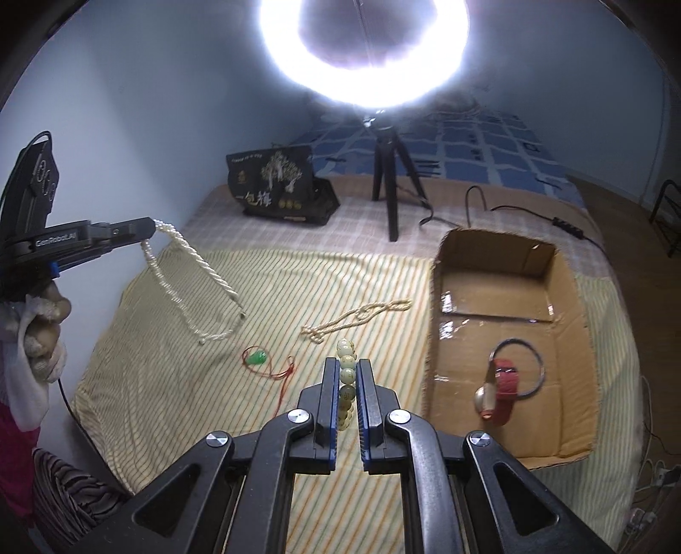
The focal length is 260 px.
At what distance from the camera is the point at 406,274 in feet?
1.154

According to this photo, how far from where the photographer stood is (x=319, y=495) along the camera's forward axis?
0.660 ft

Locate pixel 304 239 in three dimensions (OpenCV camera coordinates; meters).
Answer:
(-0.066, -0.098, 0.445)

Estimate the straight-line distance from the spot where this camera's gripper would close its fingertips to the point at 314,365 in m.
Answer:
0.173

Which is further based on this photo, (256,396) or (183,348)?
(183,348)

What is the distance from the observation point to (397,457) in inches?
2.55

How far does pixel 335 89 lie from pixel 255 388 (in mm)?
408

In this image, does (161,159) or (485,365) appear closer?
(485,365)

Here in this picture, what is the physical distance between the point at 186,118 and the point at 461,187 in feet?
2.350

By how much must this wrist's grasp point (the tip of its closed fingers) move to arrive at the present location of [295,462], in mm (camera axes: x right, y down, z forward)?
(-15, 12, -65)

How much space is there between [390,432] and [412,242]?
0.355 meters

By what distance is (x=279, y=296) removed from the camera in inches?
14.66

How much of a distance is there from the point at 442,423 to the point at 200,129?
84.1 centimetres

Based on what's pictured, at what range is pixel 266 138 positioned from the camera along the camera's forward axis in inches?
32.00

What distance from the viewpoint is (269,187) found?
455 mm

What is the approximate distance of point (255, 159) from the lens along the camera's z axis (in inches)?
17.17

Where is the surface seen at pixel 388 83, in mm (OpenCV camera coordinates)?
(61, -278, 256)

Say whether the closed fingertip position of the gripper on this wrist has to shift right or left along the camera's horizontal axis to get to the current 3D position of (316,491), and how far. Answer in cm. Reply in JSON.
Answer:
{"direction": "left", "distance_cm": 2.7}

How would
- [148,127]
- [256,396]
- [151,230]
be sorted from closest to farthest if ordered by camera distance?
[151,230], [256,396], [148,127]

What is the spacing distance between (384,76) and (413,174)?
18.0cm

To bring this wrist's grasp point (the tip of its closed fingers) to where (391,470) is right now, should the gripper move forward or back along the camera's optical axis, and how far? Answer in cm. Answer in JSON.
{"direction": "back", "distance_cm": 6.4}

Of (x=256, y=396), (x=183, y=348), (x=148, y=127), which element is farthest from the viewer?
(x=148, y=127)

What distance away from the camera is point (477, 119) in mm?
855

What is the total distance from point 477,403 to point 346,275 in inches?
9.37

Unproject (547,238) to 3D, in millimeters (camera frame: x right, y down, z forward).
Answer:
(354, -100, 343)

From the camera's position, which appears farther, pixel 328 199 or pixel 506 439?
pixel 328 199

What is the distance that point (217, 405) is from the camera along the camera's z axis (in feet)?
0.921
